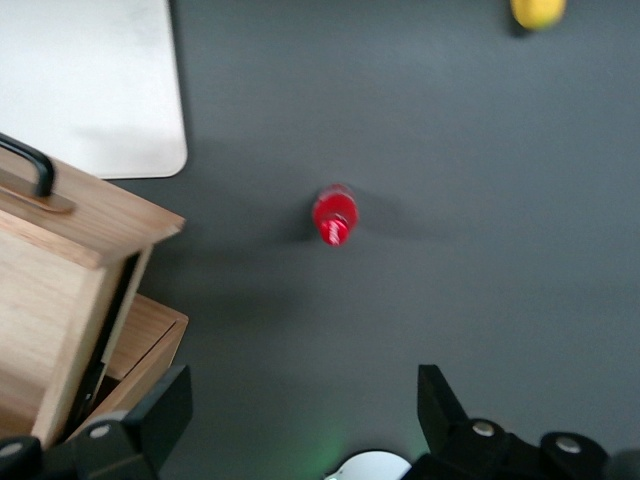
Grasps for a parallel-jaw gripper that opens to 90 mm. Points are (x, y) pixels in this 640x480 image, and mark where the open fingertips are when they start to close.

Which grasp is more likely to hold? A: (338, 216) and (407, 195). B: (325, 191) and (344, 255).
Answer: B

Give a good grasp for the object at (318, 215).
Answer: [[326, 193], [346, 252]]

